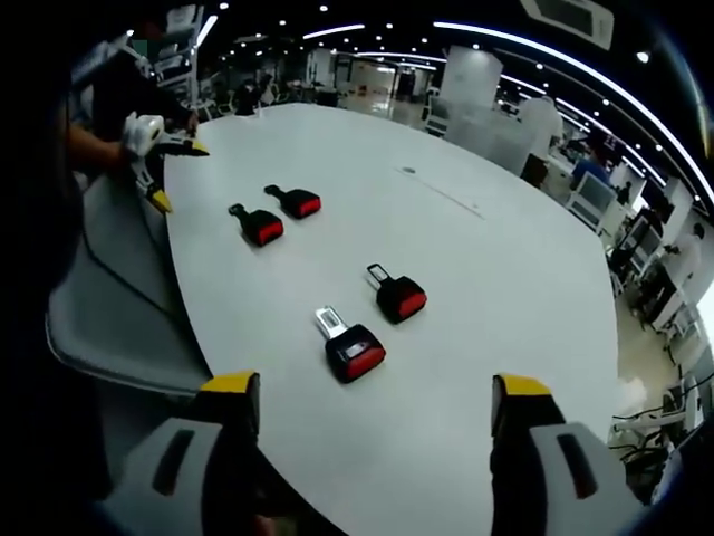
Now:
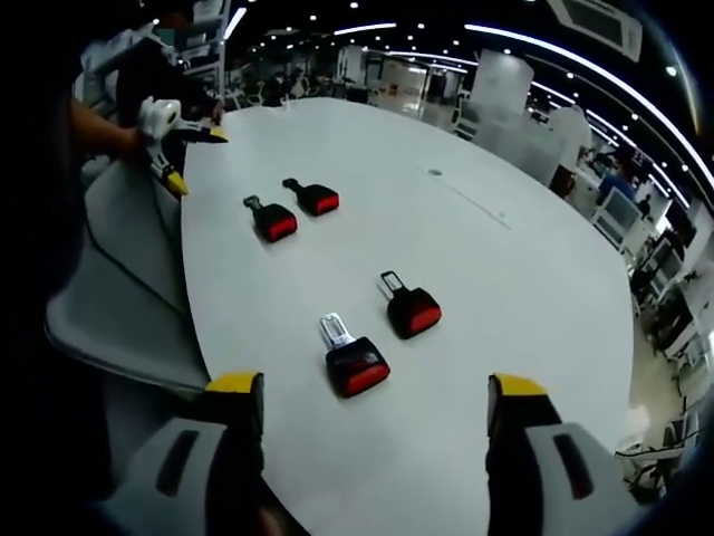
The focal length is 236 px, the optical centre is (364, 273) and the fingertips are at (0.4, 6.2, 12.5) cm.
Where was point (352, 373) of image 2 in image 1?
[351, 359]
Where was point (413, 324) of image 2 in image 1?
[402, 309]
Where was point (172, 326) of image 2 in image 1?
[169, 331]
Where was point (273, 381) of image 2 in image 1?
[275, 373]
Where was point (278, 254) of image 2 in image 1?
[267, 256]
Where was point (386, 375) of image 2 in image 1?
[382, 358]
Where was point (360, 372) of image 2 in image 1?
[358, 357]
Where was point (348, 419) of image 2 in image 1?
[349, 403]
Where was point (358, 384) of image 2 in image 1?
[357, 369]
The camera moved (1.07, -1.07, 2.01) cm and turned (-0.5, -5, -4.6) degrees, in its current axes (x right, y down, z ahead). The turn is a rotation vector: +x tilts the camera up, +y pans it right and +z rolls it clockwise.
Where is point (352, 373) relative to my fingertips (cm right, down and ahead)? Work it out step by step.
Same point in image 1: (351, 359)
Lens distortion: too large to triangulate
Estimated depth ~ 19.7 cm
Right of the camera ~ -1.1 cm
Down from the camera ~ 8.9 cm
Offset = (right, down, depth) - fingertips = (-1.1, 8.9, 19.7) - (0.4, 6.2, 12.5) = (-1.5, 2.7, 7.2) cm
Is that point where the fingertips would close? no
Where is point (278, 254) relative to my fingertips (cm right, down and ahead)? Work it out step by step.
Same point in image 1: (267, 256)
Lens distortion: too large to triangulate
Estimated depth ~ 31.7 cm
Right of the camera ~ -12.2 cm
Down from the camera ~ -2.7 cm
Offset = (right, down, depth) - fingertips = (-12.2, -2.7, 31.7) - (0.4, 6.2, 12.5) = (-12.6, -8.9, 19.2) cm
Is that point where the fingertips would close? no
